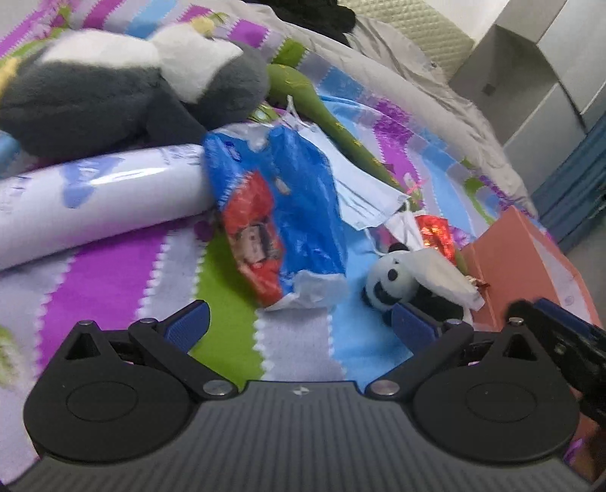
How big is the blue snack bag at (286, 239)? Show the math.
Actual size ≈ 14.5 cm
Endpoints: (256, 124), (304, 307)
Size in the image = √((304 − 256)² + (307 − 124)²) = 189 px
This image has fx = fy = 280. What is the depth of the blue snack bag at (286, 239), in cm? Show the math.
Distance from the camera = focal length × actual size / size in the image = 280 × 14.5 / 189 = 21.5 cm
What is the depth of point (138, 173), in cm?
17.0
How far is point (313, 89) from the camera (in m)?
0.424
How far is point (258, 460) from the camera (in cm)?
3.8
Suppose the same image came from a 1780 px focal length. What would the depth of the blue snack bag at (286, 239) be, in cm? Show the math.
Distance from the camera = focal length × actual size / size in the image = 1780 × 14.5 / 189 = 136.6 cm
